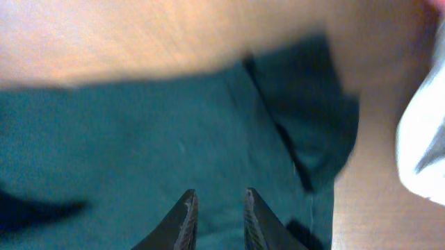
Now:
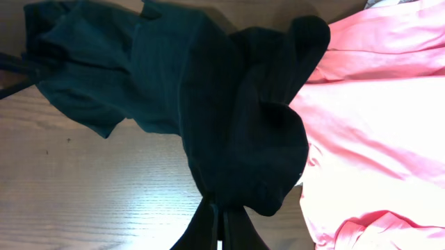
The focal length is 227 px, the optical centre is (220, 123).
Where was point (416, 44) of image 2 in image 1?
out of view
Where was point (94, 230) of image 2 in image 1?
out of view
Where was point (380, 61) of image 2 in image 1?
out of view
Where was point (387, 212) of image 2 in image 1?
out of view
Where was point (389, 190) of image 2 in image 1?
out of view
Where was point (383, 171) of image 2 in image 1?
out of view
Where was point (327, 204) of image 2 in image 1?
out of view
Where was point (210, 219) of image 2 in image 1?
on the gripper
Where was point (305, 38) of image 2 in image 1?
out of view
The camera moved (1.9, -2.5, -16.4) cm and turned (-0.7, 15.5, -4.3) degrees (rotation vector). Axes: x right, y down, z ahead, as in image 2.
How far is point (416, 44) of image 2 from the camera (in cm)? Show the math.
Same point in image 1: out of view, so can't triangulate
Depth: about 33.0 cm
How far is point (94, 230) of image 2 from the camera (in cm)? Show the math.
Same point in image 1: out of view, so can't triangulate
Depth: about 34.6 cm
